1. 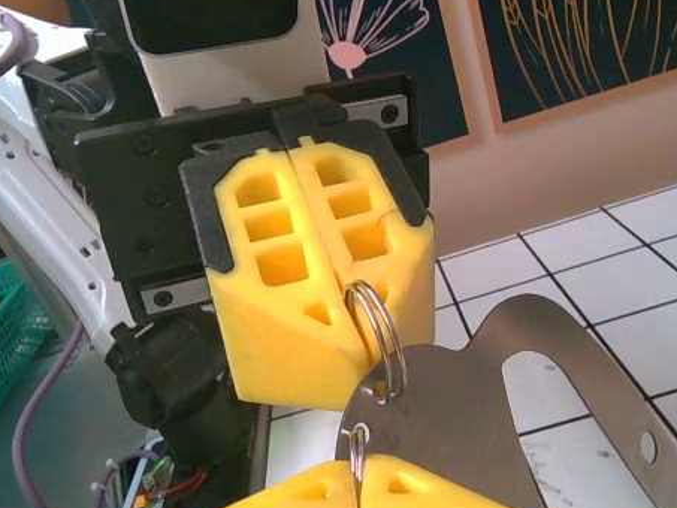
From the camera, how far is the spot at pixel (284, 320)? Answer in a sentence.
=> The spot at pixel (284, 320) sits about 11.3 cm away.
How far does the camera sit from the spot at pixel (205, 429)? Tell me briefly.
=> Roughly 47.1 cm from the viewpoint.
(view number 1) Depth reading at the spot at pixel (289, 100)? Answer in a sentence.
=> The spot at pixel (289, 100) sits about 16.5 cm away.
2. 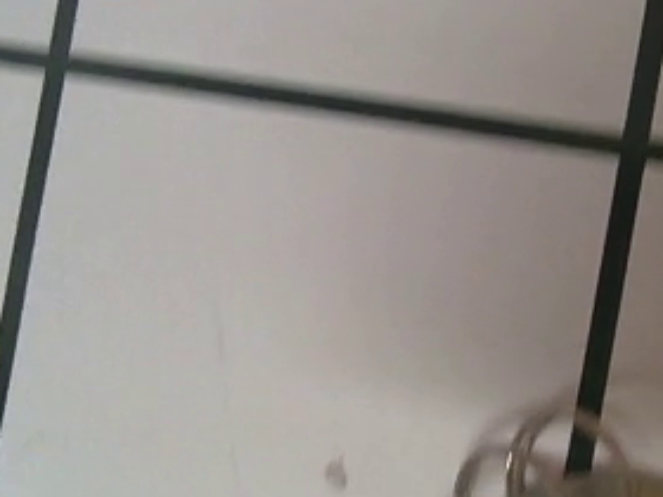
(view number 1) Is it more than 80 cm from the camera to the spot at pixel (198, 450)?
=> No
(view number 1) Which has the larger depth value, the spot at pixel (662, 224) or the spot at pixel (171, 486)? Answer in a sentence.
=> The spot at pixel (662, 224) is the farther one.
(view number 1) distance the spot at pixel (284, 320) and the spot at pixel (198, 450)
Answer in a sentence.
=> The distance is about 40.5 cm.
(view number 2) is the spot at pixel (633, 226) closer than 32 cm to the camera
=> Yes
